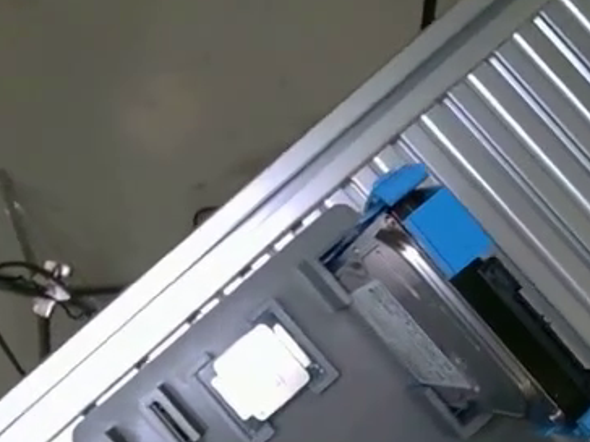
Prompt: Does the CPU chip come in narrower than 3cm? Answer yes or no.
Response: No

Prompt: Pretend the robot grabs the CPU chip and brings it to the blue caddy. Does the gripper carry it left or right in the frame?
Response: right

Prompt: Okay, so there's the blue caddy. Is the CPU chip farther from the camera than that, or closer?
Response: farther

